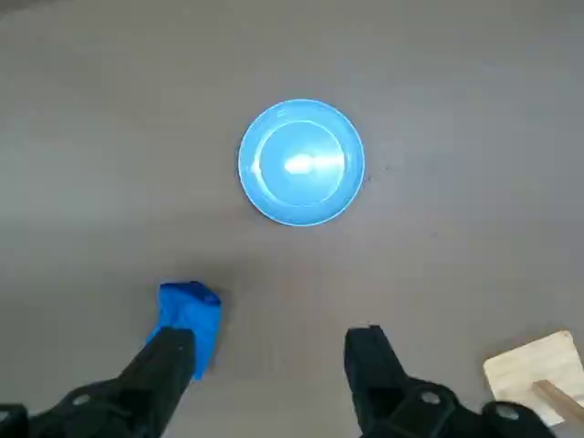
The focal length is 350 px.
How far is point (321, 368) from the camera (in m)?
0.61
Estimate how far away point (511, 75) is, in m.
0.56
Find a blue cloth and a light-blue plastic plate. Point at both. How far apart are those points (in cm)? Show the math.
Blue cloth: at (187, 305), depth ≈ 55.6 cm
Light-blue plastic plate: at (301, 163), depth ≈ 57.1 cm
Offset across the image ≈ 28.9 cm
Depth offset = 57.1 − 55.6 = 1.5 cm
Total distance = √(offset across the image² + depth offset²) = √(28.9² + 1.5²) = 28.9 cm
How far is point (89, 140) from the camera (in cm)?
57.1
